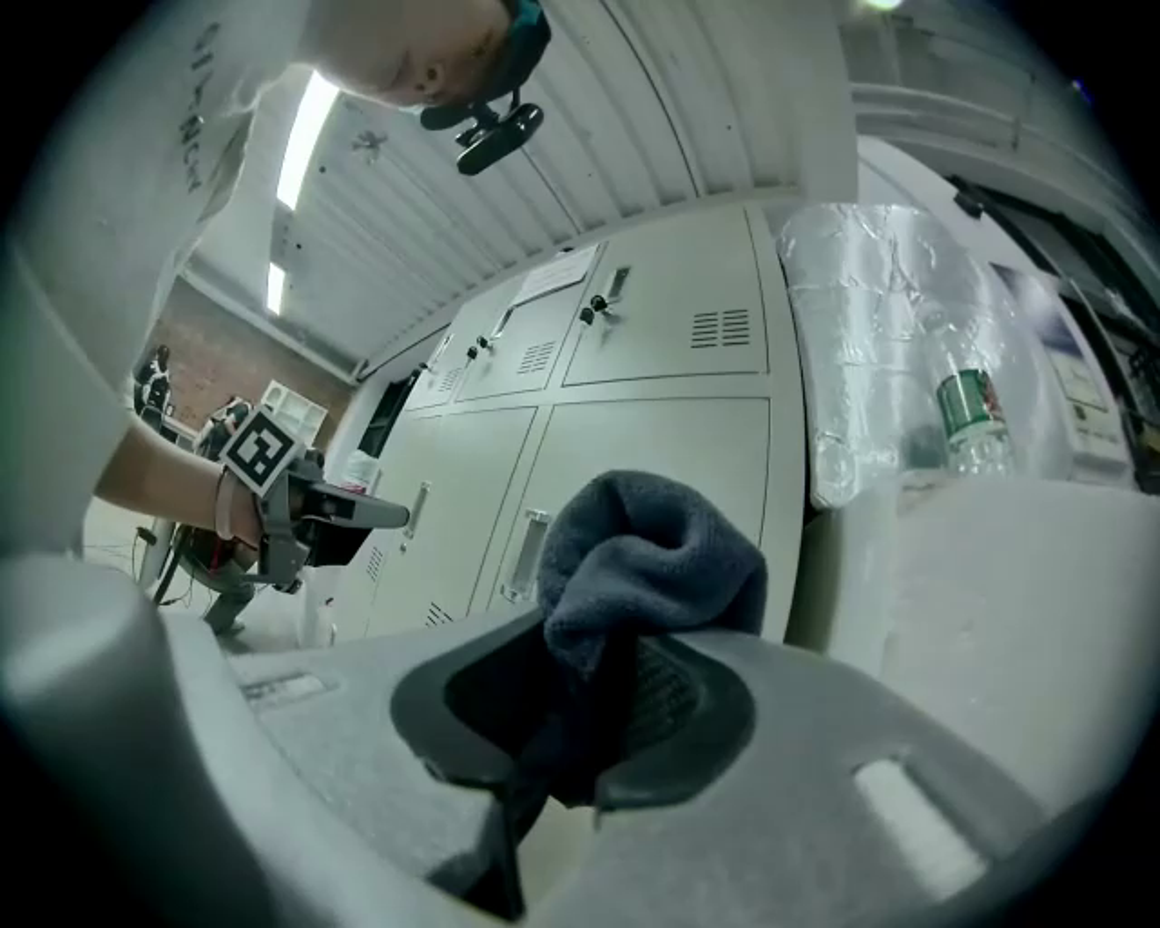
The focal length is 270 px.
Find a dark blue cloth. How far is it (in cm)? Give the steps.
Location: (642, 555)
Edges: (618, 471), (663, 630)
Size in pixels = √((663 − 618)² + (630 − 471)²) = 165 px
Actual size ≈ 5.4 cm
Distance = focal length × actual size / size in pixels = 270 × 5.4 / 165 = 8.8 cm
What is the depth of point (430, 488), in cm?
46.6
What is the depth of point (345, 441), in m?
3.26
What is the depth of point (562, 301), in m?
0.49
